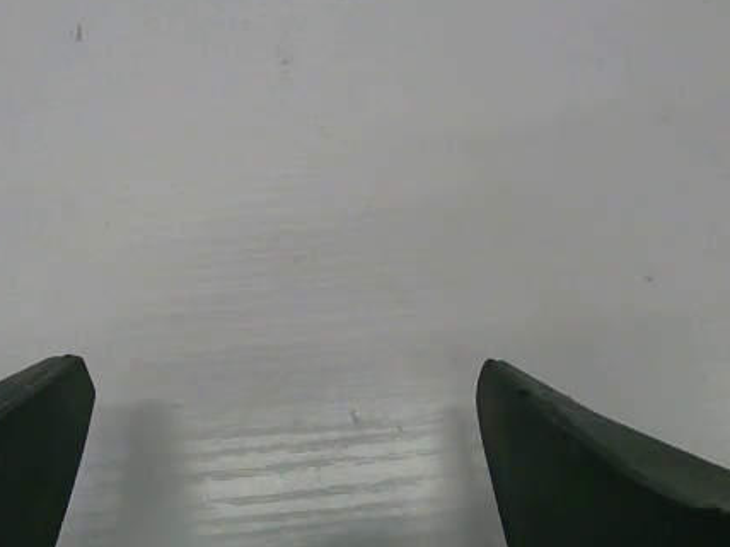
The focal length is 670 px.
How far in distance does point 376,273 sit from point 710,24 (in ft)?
0.459

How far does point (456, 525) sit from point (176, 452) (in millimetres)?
74

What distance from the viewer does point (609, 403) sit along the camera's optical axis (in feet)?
0.594

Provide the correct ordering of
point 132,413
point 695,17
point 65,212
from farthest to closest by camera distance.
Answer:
point 695,17 → point 65,212 → point 132,413

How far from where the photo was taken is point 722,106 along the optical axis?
0.712 feet

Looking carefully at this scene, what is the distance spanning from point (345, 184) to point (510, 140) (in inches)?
2.08

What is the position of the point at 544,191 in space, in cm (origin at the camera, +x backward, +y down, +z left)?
(-20.4, -2.4, -5.3)

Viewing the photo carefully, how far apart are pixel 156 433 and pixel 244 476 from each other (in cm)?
2.7

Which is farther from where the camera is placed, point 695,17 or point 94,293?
point 695,17

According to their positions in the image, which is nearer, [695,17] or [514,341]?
[514,341]

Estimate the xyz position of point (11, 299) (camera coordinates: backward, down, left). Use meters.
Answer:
(-0.185, 0.007, 0.103)

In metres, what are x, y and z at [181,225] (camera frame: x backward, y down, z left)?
(-0.196, -0.014, 0.055)

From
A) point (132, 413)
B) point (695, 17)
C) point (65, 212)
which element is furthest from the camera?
point (695, 17)

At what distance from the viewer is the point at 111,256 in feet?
0.626

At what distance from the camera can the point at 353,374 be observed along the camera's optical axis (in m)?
0.181

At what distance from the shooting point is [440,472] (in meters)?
0.172

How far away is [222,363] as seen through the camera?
0.593ft

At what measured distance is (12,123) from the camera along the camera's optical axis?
20.7 centimetres

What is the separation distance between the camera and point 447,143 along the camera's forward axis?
8.23 inches

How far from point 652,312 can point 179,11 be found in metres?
0.177

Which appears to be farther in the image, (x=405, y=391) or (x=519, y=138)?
(x=519, y=138)

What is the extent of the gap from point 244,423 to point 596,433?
0.101 meters

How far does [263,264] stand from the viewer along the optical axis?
19.2 centimetres
